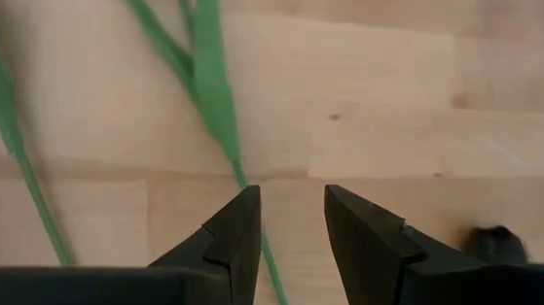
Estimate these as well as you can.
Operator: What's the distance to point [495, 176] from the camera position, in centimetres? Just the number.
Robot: 22.9
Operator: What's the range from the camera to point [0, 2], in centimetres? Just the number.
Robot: 14.2
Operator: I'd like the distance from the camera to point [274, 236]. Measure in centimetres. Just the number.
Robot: 19.2
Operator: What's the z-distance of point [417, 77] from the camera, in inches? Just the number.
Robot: 8.0
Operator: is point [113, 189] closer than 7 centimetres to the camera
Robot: No
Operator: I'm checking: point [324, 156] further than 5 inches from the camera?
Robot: Yes
